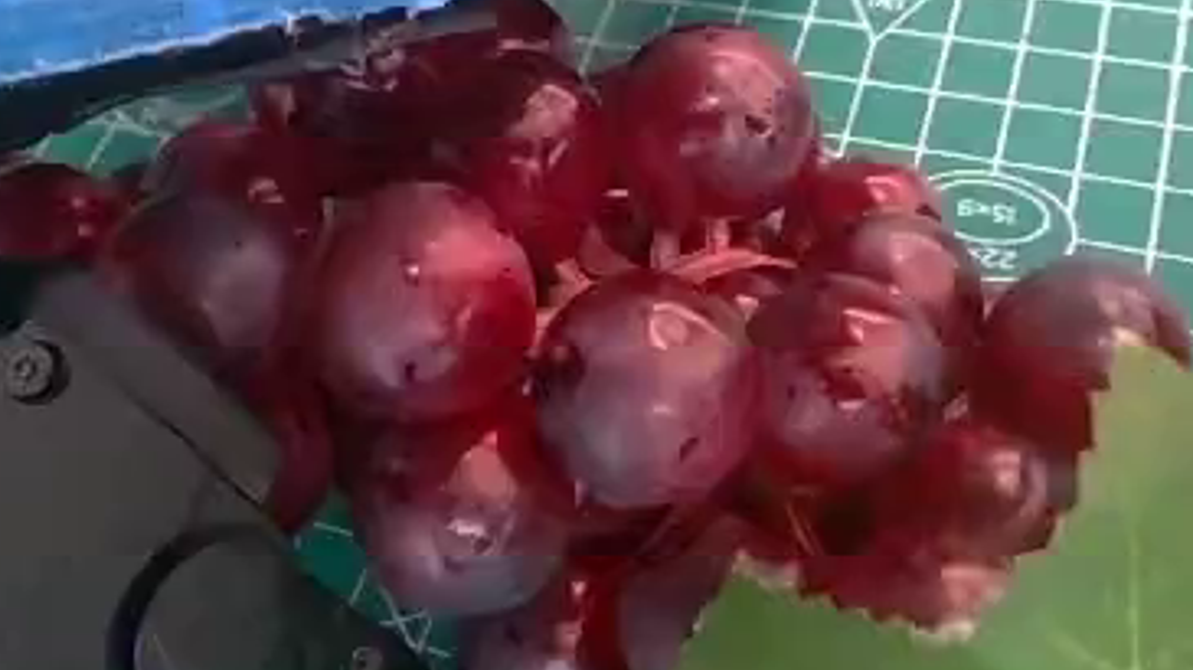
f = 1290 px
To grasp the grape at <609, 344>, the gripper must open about 2 centimetres.
